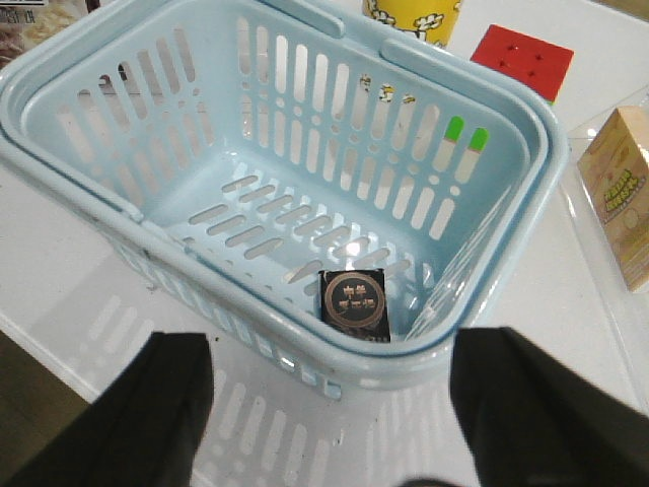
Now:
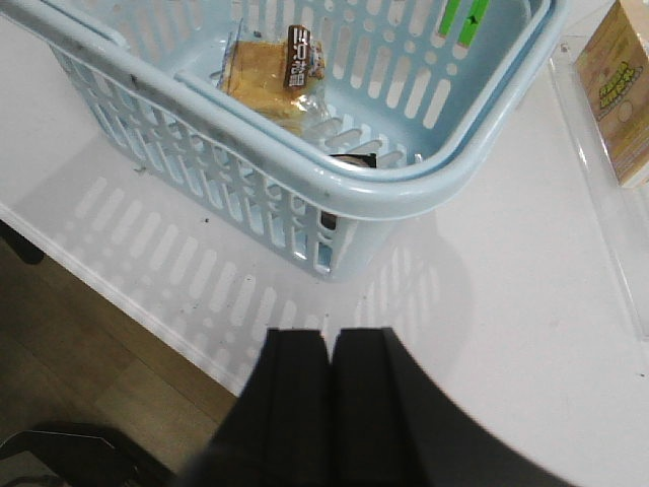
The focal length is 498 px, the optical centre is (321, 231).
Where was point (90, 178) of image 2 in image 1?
[105, 297]
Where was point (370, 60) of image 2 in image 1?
[375, 177]
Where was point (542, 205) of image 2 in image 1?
[553, 313]
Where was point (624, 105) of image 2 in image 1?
[629, 212]
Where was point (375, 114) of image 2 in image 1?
[382, 222]
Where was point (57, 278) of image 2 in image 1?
hidden
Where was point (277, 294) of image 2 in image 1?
[287, 418]
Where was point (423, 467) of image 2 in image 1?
on the gripper
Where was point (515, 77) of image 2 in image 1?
[514, 235]
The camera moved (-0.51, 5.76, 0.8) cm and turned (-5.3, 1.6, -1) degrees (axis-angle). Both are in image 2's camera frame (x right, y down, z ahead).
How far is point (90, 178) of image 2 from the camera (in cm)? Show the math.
In image 1: (105, 297)
Lens distortion: small
With the camera's turn undone = (105, 297) rotated by (5.3, -1.6, 1) degrees = (89, 247)
Parallax in y = 247 - 178 = 69 px
Pixels from centre = 247 - 231 = 16 px
Depth = (focal length · move down - pixels from centre · move ahead) / parallax = (498 · 5.76 - 16 · 0.8) / 69 = (2868.48 - 12.8) / 69 = 2855.68 / 69 = 41.4 cm
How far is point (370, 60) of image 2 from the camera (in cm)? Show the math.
In image 1: (375, 177)
Lens distortion: small
With the camera's turn undone = (375, 177) rotated by (5.3, -1.6, 1) degrees = (363, 131)
Parallax in y = 131 - 60 = 71 px
Pixels from centre = 131 - 231 = -100 px
Depth = (focal length · move down - pixels from centre · move ahead) / parallax = (498 · 5.76 - (-100) · 0.8) / 71 = (2868.48 - (-80)) / 71 = 2948.48 / 71 = 41.5 cm
